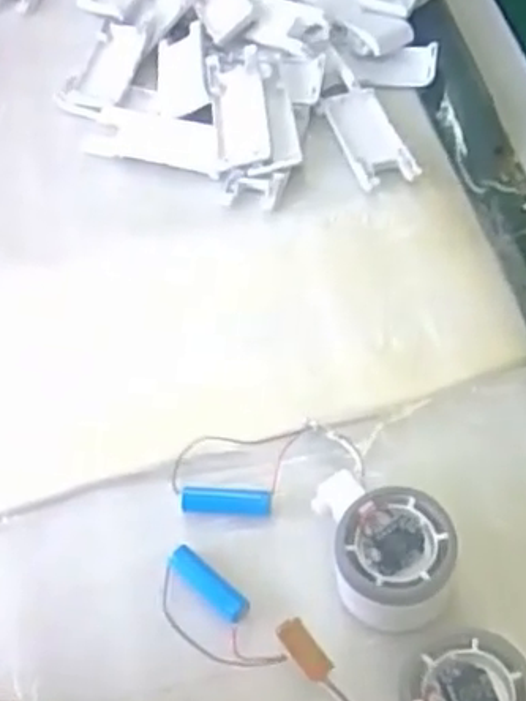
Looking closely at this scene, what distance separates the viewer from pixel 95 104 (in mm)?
708

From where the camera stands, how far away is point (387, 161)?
2.161ft

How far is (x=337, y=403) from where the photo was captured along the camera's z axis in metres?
0.549

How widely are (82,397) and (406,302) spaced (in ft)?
0.670

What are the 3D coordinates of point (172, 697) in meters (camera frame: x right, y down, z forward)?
(-0.045, 0.172, 0.467)

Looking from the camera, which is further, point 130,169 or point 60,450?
point 130,169

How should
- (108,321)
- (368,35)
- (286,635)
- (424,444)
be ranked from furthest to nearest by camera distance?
1. (368,35)
2. (108,321)
3. (424,444)
4. (286,635)

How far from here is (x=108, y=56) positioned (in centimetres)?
73.8

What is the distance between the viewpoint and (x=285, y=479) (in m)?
0.531

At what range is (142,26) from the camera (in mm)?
744

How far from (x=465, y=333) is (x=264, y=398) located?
5.07 inches

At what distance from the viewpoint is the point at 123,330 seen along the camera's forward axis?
58.5cm

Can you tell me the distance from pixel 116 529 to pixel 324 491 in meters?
0.119

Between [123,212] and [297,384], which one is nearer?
[297,384]

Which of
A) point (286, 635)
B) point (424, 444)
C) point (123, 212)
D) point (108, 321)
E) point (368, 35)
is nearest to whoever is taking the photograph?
point (286, 635)

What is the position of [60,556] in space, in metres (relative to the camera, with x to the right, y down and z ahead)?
(-0.111, 0.113, 0.520)

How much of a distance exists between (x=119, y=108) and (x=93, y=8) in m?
0.107

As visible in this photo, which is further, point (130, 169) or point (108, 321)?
point (130, 169)

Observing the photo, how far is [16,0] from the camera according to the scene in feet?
2.608

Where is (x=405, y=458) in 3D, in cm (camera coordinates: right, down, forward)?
(8.1, 6.2, 53.5)

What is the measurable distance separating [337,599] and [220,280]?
0.725 ft

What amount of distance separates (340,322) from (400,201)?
0.117 m

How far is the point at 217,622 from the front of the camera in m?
0.483
